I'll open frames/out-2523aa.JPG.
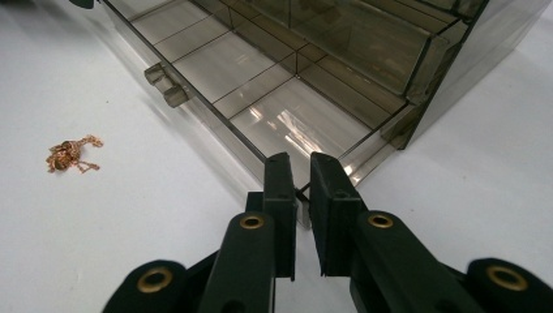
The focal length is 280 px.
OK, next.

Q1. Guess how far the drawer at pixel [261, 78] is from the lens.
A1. 18.8 cm

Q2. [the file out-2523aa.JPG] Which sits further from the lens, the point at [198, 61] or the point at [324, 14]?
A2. The point at [198, 61]

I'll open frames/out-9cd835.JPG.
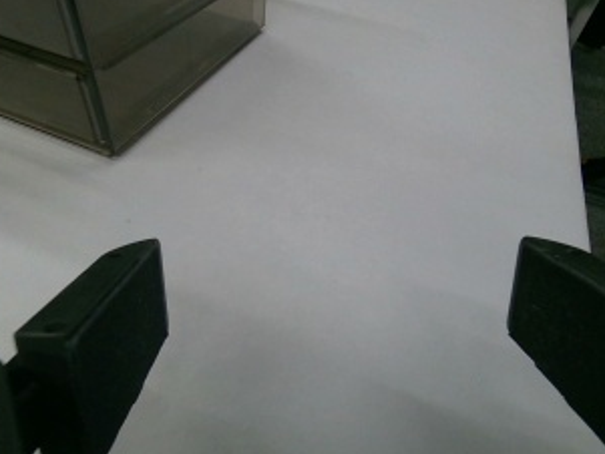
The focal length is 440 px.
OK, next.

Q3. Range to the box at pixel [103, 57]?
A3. 14.2 cm

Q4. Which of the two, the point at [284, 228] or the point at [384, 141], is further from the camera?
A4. The point at [384, 141]

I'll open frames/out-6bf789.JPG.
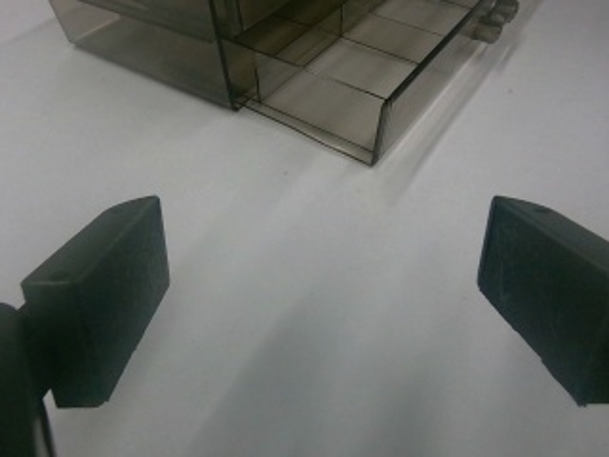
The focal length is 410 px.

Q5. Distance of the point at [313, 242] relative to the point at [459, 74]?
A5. 13.0 cm

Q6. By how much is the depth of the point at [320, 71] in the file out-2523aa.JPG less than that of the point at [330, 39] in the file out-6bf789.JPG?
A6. 5.4 cm

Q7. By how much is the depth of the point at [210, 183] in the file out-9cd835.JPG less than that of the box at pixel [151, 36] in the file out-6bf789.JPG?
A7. 3.1 cm

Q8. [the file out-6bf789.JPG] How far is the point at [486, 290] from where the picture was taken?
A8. 9.1 cm

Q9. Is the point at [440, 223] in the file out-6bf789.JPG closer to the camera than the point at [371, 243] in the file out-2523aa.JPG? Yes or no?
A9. No

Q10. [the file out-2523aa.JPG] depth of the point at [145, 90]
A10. 18.7 cm

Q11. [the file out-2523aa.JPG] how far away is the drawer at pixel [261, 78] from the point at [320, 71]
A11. 3.9 cm

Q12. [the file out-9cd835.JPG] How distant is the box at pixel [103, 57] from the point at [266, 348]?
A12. 10.7 cm

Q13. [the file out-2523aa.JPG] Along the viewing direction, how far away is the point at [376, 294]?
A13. 6.1 cm

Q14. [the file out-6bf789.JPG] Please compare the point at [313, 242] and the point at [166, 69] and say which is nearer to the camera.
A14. The point at [313, 242]

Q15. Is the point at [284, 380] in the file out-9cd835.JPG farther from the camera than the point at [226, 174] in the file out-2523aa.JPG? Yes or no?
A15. No

